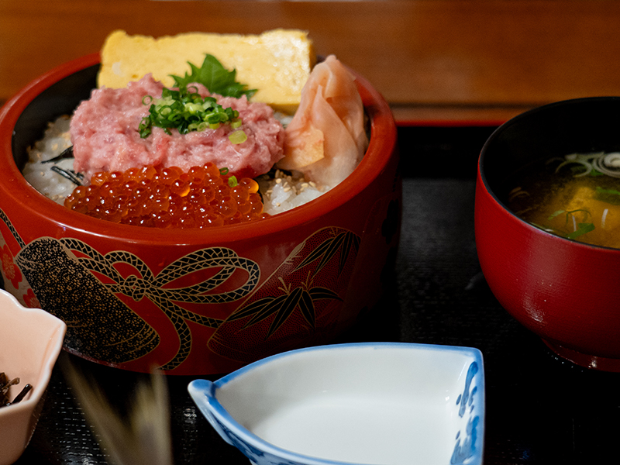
Out of the chopped green onion at (x=184, y=112) and the minced tuna topping, the one that is bigger in person is the minced tuna topping.
Measured end to end, the orange fish roe at (x=168, y=198) is approximately 0.076m.
distance from the white rice at (x=60, y=186) to the orange fish roe at (x=168, y=198) is roughly 0.066m
